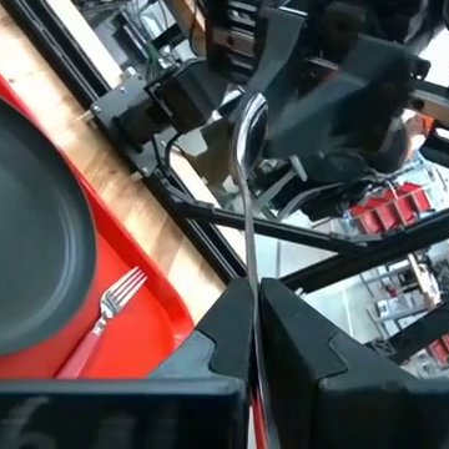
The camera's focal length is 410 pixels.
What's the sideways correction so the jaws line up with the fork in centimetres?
left by 12.2 cm

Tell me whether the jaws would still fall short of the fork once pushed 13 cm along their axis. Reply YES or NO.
YES

